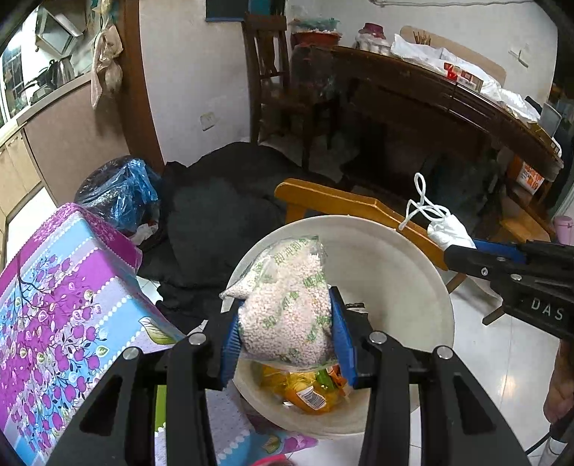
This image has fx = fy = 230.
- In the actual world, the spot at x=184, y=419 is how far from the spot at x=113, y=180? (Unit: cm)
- approximately 95.9 cm
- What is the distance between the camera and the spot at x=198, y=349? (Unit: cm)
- approximately 6.8 cm
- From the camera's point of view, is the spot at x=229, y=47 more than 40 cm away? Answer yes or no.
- yes
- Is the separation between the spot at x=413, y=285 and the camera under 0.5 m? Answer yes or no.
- yes
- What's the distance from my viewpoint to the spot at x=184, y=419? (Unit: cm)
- approximately 3.9 cm
